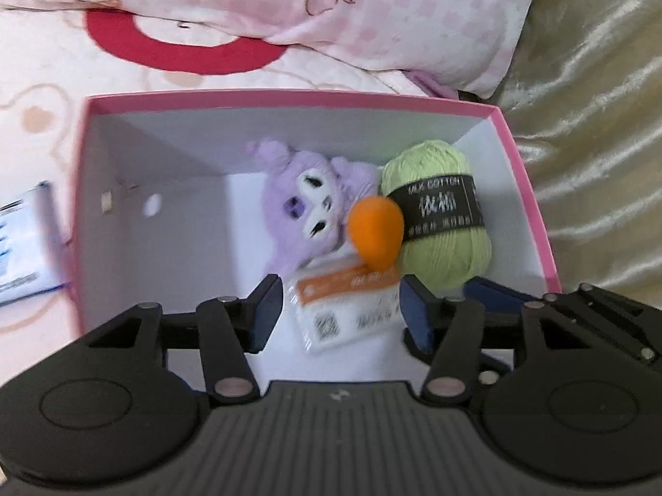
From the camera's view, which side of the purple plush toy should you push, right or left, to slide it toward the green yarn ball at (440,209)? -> Left
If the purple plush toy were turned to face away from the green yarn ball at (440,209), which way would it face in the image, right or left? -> Left
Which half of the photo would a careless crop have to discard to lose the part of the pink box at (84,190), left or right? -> Left
